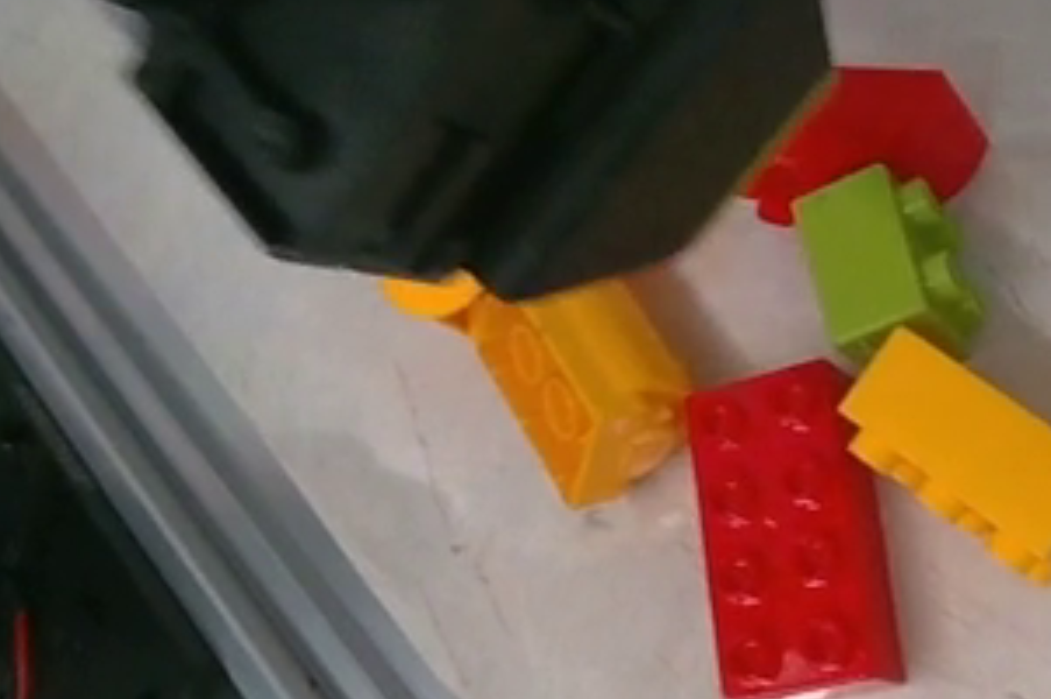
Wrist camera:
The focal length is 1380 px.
Is the flat red brick at 801,529 neither left of the centre nor in the exact middle of the photo?
(1) no
(2) yes
(2) yes
Swinging the camera right or left would put the flat red brick at 801,529 farther from the centre of view. Which is it?
(1) right
(2) left
(2) left
